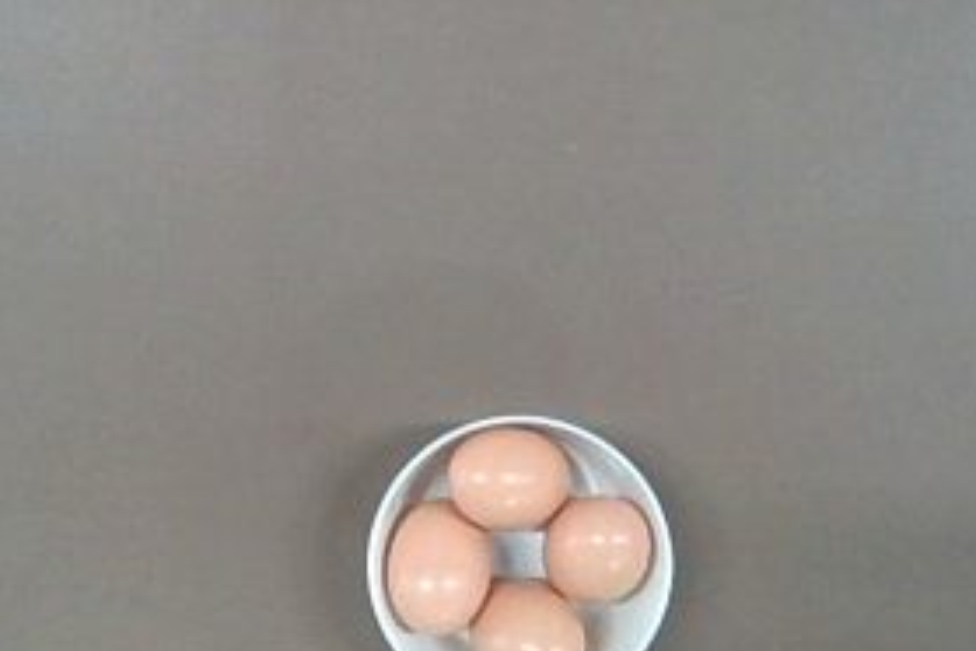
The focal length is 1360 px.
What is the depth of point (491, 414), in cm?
56.9
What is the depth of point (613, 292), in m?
0.565
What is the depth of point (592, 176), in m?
0.563
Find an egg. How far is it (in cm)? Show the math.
Pixel: (508, 470)
Endpoints: (449, 479), (571, 479)
Size in the image = 571 − 449 = 122 px
True size ≈ 4.9 cm
Depth = focal length × true size / size in the image = 1360 × 4.9 / 122 = 54.6 cm
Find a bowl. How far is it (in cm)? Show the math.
Pixel: (617, 628)
Endpoints: (369, 567), (673, 567)
Size in the image = 673 − 369 = 304 px
True size ≈ 12.0 cm
Depth = focal length × true size / size in the image = 1360 × 12.0 / 304 = 53.7 cm
